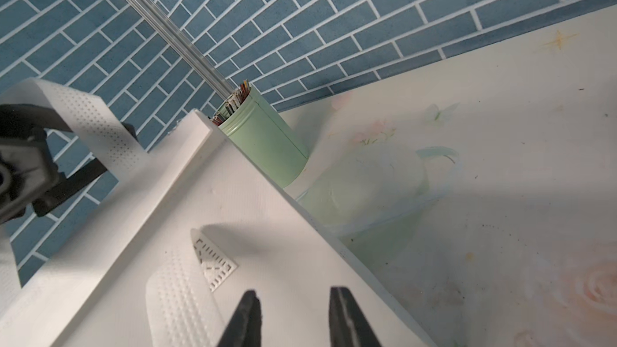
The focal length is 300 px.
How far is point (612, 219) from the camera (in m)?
0.22
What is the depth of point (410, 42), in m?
0.52
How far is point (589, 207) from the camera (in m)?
0.23
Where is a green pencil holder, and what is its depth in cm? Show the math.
Position in the image: (253, 127)
Edge pixels: (237, 108), (299, 173)
Size in pixels = sqrt((299 - 237)^2 + (173 - 108)^2) = 90 px
Physical size: about 15.8 cm
Depth = focal length * physical size / size in pixels = 300 * 15.8 / 90 = 52.7 cm
